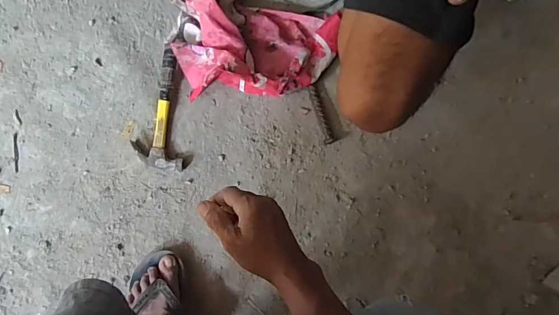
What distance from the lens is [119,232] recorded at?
0.697 meters

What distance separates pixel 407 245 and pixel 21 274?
733 mm

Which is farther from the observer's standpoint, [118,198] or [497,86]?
[497,86]

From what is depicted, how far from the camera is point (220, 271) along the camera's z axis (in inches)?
27.95

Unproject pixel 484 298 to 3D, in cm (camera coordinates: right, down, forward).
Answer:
(35.8, 25.7, 76.9)

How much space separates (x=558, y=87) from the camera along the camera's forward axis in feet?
2.668

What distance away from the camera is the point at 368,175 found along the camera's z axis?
0.756 m

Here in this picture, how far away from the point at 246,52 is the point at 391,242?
16.81 inches

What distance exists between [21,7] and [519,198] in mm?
996

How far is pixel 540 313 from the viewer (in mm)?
770

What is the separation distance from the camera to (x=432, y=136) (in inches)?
30.44

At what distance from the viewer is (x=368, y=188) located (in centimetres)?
75.2

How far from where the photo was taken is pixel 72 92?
0.713m

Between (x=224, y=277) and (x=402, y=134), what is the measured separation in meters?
0.416

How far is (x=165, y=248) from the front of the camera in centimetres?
70.4

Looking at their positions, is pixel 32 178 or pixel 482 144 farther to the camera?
pixel 482 144

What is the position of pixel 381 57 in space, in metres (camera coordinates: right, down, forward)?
(0.117, -0.118, 0.520)

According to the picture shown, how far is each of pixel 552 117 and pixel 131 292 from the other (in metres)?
0.811

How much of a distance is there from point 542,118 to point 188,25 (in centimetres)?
65.6

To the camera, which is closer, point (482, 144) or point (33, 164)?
point (33, 164)

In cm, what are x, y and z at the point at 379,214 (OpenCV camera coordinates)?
(17.2, 10.6, 75.0)
